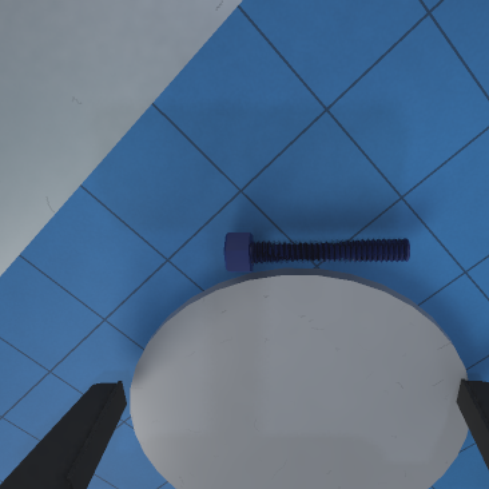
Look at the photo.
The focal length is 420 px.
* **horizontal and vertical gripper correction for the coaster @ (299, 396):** Right 2mm, then down 3mm
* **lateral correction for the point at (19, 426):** Left
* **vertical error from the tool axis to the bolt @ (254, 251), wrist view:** Up 45mm
